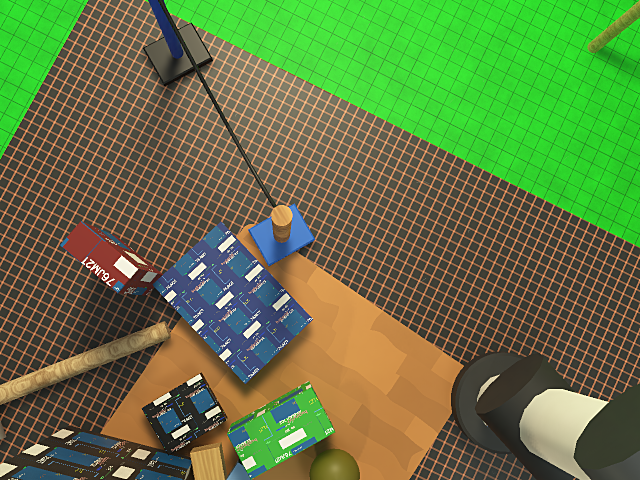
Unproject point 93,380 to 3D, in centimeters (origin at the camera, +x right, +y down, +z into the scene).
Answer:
(-30.9, 19.2, 99.8)

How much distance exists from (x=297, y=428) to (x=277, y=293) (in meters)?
0.181

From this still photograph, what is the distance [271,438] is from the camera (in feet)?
3.016

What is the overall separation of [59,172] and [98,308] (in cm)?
19.8

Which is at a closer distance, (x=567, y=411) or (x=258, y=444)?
(x=567, y=411)

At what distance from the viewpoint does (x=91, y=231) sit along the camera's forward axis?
2.735 ft

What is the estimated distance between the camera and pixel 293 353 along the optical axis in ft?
3.325

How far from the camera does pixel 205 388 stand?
97.6 cm

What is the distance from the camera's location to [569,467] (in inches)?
27.04

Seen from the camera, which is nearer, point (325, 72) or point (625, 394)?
point (625, 394)

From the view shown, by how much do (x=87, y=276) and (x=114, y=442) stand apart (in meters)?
0.227

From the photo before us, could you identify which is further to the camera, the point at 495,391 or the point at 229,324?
the point at 229,324

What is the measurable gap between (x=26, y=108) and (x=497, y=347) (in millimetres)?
1203

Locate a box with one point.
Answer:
(184, 413)

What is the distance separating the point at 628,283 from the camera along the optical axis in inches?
41.32

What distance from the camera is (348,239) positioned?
1034mm

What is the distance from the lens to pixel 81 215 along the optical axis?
1017mm

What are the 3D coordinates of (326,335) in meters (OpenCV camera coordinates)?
(0.009, 0.133, 1.018)
